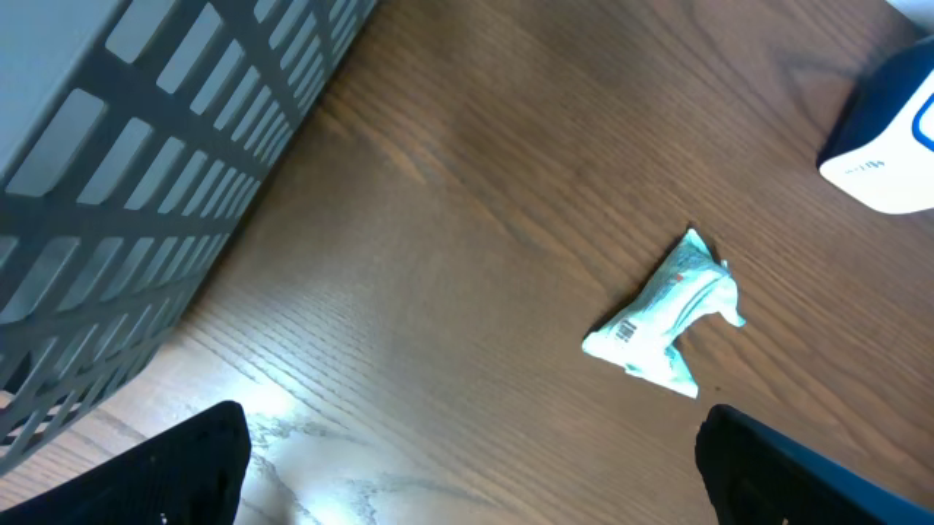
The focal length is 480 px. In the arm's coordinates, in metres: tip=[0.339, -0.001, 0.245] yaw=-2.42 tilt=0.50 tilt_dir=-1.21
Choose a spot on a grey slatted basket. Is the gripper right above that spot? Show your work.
Grey slatted basket: pixel (134, 172)
Going straight down, the gripper lands at: (403, 312)
Gap right in the image ~ -0.090 m
Gap up in the image ~ 0.061 m
Image right, in the arm's axes = (cos(yaw), sin(yaw)) = (cos(-2.42), sin(-2.42)) = (-0.751, -0.661)
Image up, in the arm's axes = (-sin(yaw), cos(yaw)) = (0.661, -0.751)
Move = gap right * image right + gap up * image up = -0.090 * (-0.751, -0.661) + 0.061 * (0.661, -0.751) = (0.108, 0.014) m
Goal = tip + move = (0.339, -0.001) + (0.108, 0.014) = (0.447, 0.013) m
Distance to move = sqrt(0.108**2 + 0.014**2) = 0.109 m
Lined up (within 0.02 m)? 0.109 >= 0.02, so no
